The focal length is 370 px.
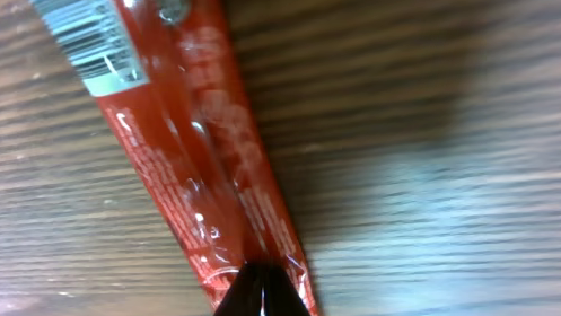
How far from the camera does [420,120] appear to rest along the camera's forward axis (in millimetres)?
74

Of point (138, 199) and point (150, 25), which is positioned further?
point (138, 199)

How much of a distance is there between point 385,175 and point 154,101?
53 millimetres

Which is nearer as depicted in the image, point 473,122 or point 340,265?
point 473,122

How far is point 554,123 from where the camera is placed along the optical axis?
0.070 metres

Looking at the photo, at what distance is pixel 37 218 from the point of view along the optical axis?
111mm

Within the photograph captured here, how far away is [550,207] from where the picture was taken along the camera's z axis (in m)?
0.080

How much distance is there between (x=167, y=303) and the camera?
0.400 ft

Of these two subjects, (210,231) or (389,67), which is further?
(210,231)

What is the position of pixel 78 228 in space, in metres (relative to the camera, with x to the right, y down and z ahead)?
(-0.062, 0.022, 0.110)

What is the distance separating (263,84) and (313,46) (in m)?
0.013

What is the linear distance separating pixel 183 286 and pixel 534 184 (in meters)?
0.098

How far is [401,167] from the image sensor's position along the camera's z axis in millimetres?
80

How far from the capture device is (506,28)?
0.063 m

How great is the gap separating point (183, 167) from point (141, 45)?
1.15 inches

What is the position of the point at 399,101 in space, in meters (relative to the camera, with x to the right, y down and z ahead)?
(0.023, -0.011, 0.073)

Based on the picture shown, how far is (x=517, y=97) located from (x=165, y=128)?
7.1cm

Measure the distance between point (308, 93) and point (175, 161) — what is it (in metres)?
0.036

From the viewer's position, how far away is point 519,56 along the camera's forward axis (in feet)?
0.213

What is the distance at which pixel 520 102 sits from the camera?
0.226ft

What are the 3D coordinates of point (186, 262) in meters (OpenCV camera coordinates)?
(-0.028, 0.031, 0.109)
